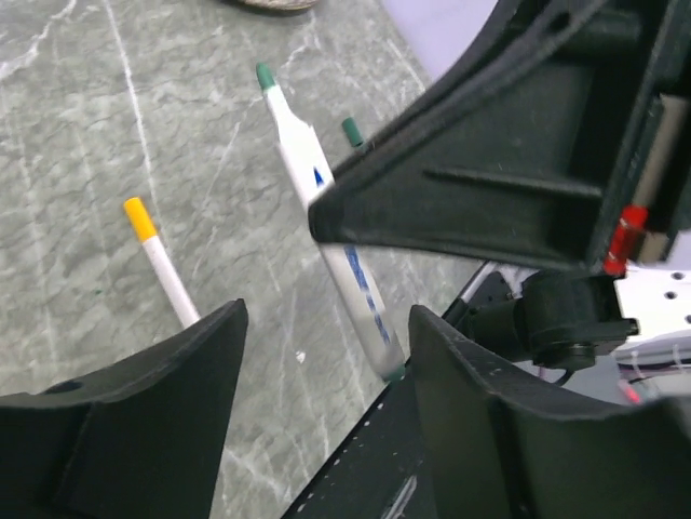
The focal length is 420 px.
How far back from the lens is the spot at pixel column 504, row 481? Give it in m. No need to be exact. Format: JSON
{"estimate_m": 0.06}
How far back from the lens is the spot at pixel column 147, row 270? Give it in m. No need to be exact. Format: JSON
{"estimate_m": 0.28}
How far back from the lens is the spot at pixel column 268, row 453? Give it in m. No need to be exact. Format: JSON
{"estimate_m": 0.29}
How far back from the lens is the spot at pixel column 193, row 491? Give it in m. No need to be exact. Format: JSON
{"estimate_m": 0.10}
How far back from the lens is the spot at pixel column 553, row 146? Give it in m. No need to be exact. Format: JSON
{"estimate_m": 0.12}
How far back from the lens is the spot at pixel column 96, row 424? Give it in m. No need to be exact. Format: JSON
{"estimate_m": 0.06}
